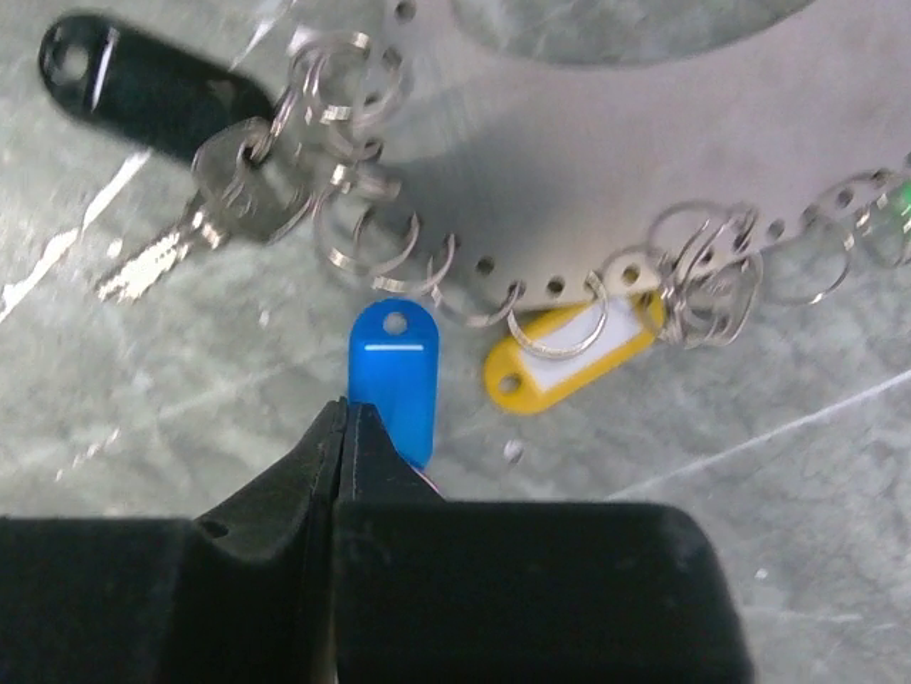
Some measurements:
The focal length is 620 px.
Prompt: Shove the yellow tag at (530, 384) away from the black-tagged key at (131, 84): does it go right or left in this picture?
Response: right

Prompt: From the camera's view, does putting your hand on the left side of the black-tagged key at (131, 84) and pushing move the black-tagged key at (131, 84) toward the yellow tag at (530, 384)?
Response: yes

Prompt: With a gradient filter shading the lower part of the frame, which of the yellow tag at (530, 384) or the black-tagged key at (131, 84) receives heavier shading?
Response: the yellow tag

